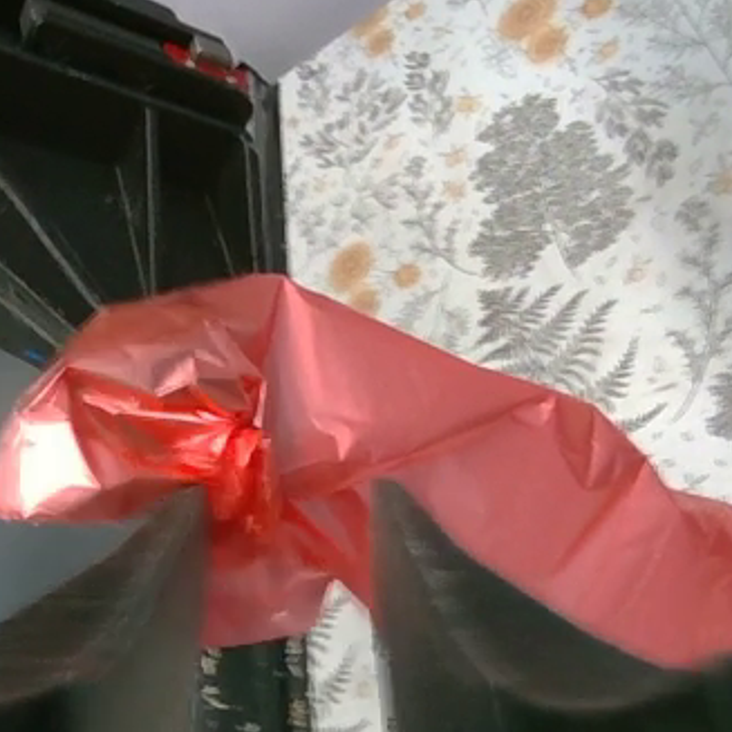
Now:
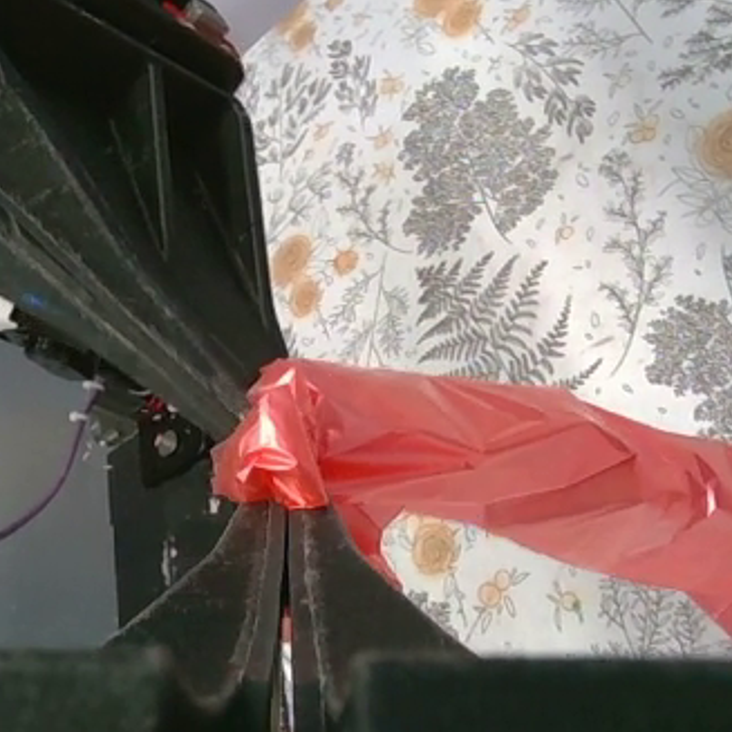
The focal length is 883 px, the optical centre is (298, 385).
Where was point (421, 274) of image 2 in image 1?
[484, 297]
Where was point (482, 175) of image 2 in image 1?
[554, 206]
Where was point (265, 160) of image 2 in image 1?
[331, 163]
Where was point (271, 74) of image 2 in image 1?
[344, 78]
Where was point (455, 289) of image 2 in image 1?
[518, 317]
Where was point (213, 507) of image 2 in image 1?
hidden
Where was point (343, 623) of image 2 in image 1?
on the gripper
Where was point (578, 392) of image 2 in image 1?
[636, 435]
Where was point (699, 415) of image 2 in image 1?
out of view
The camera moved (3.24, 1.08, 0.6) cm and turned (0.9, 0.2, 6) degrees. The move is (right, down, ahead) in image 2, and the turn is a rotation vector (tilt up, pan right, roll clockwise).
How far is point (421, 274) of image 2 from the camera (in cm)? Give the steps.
In image 1: (484, 297)
Lens distortion: small
Corrected for the turn = (484, 297) rotated by (-0.9, -0.2, -6) degrees = (471, 292)
Parallax in x = 471 - 421 = 50 px
Pixels from centre = 471 - 298 = 173 px
Depth = (focal length * move right - pixels from centre * move ahead) / parallax = (883 * 3.24 - 173 * 0.6) / 50 = (2860.92 - 103.8) / 50 = 2757.12 / 50 = 55.1 cm
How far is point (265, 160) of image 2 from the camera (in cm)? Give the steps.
In image 1: (331, 163)
Lens distortion: small
Corrected for the turn = (331, 163) rotated by (-0.9, -0.2, -6) degrees = (305, 176)
Parallax in x = 305 - 265 = 40 px
Pixels from centre = 305 - 298 = 7 px
Depth = (focal length * move right - pixels from centre * move ahead) / parallax = (883 * 3.24 - 7 * 0.6) / 40 = (2860.92 - 4.2) / 40 = 2856.72 / 40 = 71.4 cm
